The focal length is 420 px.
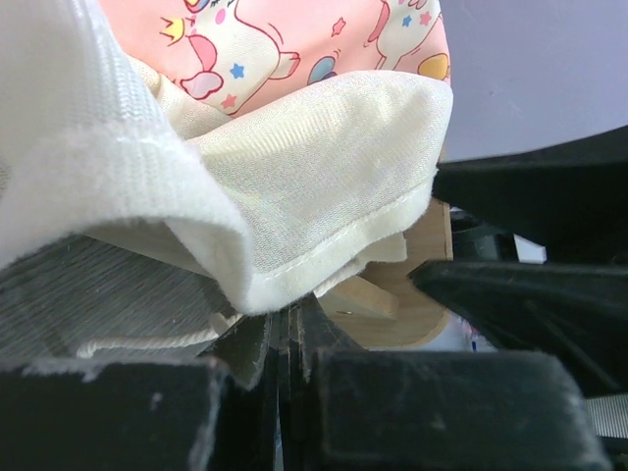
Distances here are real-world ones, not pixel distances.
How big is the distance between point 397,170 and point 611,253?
111 millimetres

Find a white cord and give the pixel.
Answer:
(134,343)

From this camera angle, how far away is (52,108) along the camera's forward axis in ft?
0.234

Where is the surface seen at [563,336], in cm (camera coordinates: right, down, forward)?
(8.9, 3.6, 15.4)

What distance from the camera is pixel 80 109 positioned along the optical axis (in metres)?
0.071

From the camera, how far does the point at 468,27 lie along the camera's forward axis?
63.5cm

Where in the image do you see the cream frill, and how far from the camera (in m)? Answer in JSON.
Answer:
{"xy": [320, 178], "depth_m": 0.123}

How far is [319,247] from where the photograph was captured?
0.386 ft

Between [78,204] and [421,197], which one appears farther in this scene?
[421,197]

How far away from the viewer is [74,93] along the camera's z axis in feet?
0.233

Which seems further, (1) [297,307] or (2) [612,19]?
(2) [612,19]

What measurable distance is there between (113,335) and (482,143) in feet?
2.147

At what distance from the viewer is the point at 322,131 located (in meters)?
0.126

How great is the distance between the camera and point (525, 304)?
5.73 inches

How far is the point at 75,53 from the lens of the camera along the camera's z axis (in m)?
0.072

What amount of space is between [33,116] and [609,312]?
0.519 feet

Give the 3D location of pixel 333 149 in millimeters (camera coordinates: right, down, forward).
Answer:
(6, -25, 126)

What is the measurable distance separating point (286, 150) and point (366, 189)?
2.7cm

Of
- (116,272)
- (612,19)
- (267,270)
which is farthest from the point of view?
(612,19)
